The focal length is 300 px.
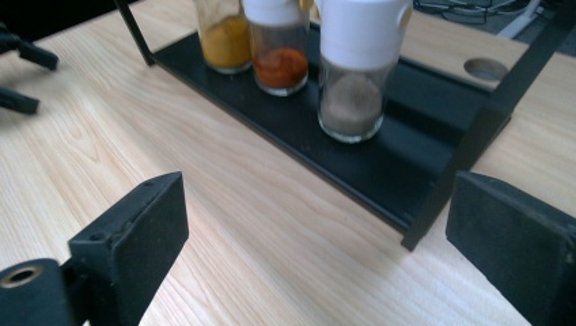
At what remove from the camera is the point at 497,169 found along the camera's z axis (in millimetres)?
263

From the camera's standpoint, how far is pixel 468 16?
5.466ft

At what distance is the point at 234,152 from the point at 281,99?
79mm

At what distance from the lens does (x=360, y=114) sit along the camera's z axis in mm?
242

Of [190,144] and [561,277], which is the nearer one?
[561,277]

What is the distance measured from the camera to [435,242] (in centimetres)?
22.5

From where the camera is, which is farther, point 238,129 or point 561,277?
point 238,129

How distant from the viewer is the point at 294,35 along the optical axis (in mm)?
269

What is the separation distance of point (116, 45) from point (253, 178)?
34.4 cm

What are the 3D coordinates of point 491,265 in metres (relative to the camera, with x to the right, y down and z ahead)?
(0.054, 0.027, 0.077)

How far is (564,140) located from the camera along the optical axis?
0.917ft

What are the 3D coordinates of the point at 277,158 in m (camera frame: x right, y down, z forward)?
(-0.009, -0.006, 0.287)

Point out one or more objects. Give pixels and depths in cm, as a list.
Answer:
- grey-brown jar (353, 75): 21.3 cm
- orange jar (224, 34): 31.5 cm
- red jar (280, 50): 27.7 cm

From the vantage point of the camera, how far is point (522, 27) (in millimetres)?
1491

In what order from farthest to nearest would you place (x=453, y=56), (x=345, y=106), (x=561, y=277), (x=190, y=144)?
(x=453, y=56) > (x=190, y=144) > (x=345, y=106) > (x=561, y=277)

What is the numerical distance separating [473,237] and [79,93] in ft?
1.458

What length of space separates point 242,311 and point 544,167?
285 mm

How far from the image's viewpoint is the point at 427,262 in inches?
8.51
